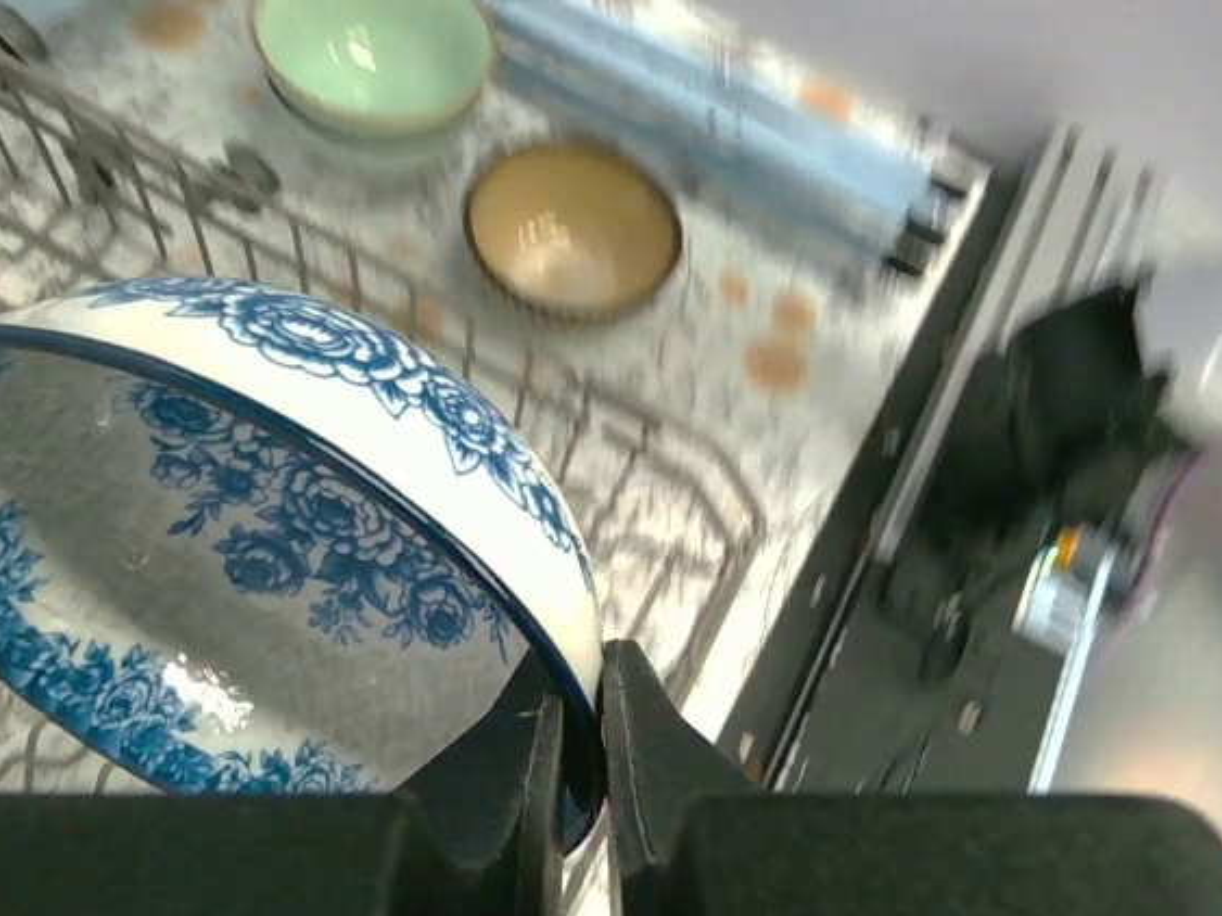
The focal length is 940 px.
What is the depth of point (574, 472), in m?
0.48
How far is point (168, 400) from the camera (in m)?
0.15
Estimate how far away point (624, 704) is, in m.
0.11
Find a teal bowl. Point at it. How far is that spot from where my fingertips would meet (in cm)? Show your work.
Where the fingertips would meet: at (592, 648), depth ≈ 14.9 cm
Teal bowl: at (380, 66), depth ≈ 49.1 cm
Forward = object depth − fingertip depth = 49.1 − 14.9 = 34.2 cm
Right of the fingertips ≈ -11.7 cm
Down from the fingertips ≈ -26.5 cm
Total distance = √(forward² + right² + down²) = √(34.2² + (-11.7)² + (-26.5)²) = 44.8 cm
